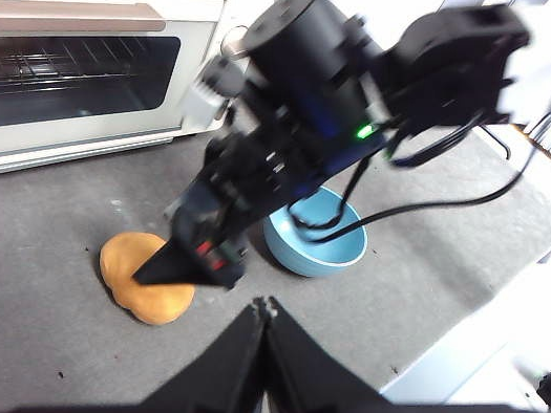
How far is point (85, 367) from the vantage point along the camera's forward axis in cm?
37.1

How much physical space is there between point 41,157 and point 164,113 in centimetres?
13.5

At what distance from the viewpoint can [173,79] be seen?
0.493 meters

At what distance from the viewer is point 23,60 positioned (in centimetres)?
37.8

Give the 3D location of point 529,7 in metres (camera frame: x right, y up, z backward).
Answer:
(0.149, 0.117, -0.288)

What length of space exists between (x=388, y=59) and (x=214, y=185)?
0.143m

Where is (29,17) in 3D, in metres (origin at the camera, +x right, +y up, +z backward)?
(-0.166, 0.128, -0.323)

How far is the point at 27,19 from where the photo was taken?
32.3 cm

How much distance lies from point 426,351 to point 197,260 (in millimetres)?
307

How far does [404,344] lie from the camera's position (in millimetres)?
525

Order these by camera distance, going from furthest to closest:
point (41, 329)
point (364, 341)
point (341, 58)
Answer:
point (364, 341) > point (41, 329) > point (341, 58)

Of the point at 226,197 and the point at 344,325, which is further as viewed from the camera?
the point at 344,325

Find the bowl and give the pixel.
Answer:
[319, 253]

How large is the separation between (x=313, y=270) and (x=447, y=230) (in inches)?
12.17

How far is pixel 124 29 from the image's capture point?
0.378 meters

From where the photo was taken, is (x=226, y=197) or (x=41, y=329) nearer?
(x=226, y=197)

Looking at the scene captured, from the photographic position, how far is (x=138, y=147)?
560 mm

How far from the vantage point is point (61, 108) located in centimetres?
43.7
